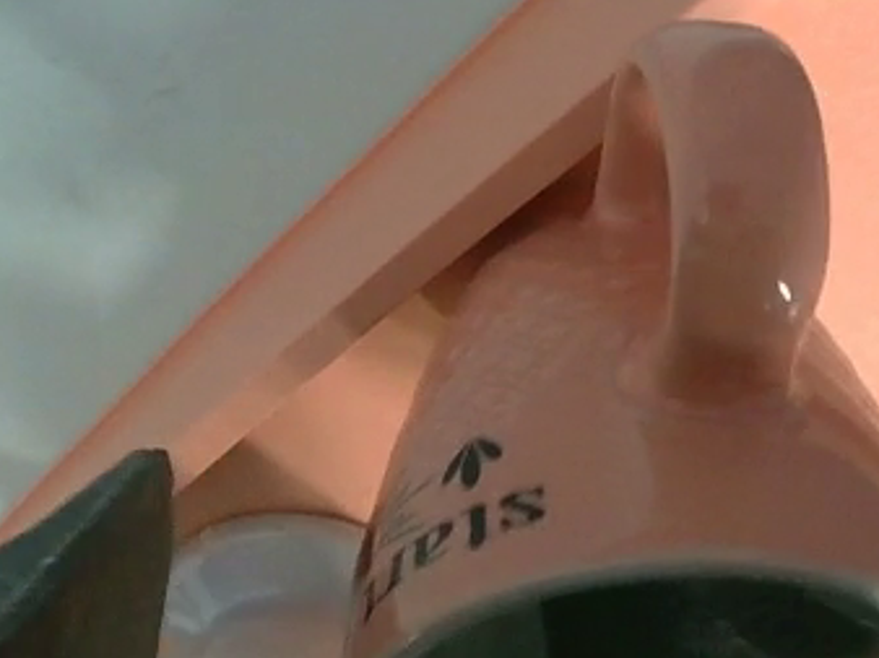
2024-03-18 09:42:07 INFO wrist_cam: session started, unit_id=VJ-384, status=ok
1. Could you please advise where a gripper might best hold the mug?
By its handle, gently.
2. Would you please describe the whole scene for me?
A glossy pink mug with dark lettering and a small leaf-like design fills much of the right side, with its rim toward the bottom of the view. A pale pinkish edge runs diagonally beside it, with a greyish-white surface beyond. A dark, pointed piece, probably part of the gripper, shows at the lower left, next to a pale rounded object.
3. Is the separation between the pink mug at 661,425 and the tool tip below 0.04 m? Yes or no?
no
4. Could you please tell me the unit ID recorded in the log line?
VJ-384
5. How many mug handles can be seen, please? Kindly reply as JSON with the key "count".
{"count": 1}
